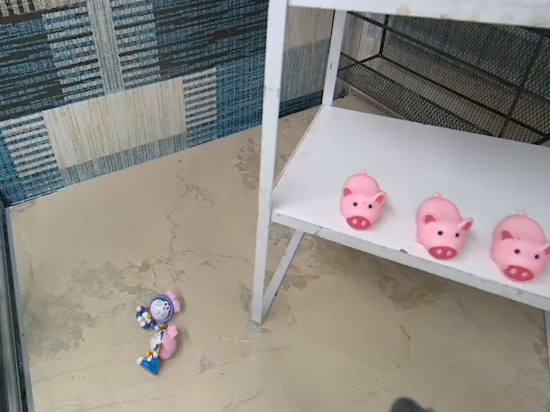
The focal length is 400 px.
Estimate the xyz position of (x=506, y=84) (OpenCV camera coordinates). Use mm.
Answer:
(318, -163, 646)

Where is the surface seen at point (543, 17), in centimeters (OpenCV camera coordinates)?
(12.4, -8.5, 22.0)

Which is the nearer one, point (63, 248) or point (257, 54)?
point (63, 248)

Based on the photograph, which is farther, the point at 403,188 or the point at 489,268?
the point at 403,188

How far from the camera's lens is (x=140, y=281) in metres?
0.491

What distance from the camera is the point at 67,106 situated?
614 mm

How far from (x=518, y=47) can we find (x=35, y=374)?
746mm

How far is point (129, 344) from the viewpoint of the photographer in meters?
0.428

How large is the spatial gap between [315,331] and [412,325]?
10.6 centimetres

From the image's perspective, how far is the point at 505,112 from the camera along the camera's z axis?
0.664 meters

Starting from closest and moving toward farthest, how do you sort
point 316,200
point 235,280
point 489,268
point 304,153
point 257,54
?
point 489,268
point 316,200
point 304,153
point 235,280
point 257,54

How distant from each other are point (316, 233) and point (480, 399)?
0.233 meters

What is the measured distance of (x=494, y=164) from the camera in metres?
0.426

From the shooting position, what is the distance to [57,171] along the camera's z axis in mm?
662

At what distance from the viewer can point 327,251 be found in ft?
1.825

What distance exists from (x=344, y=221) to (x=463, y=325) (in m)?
0.228

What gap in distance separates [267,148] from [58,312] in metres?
0.333

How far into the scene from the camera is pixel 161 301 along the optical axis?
440mm

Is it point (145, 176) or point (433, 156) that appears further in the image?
point (145, 176)

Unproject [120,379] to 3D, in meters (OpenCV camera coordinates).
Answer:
(-0.164, 0.173, 0.399)

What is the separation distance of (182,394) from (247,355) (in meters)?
0.080

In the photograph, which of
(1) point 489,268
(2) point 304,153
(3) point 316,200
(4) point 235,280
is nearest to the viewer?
(1) point 489,268

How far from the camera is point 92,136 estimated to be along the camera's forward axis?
0.668 meters
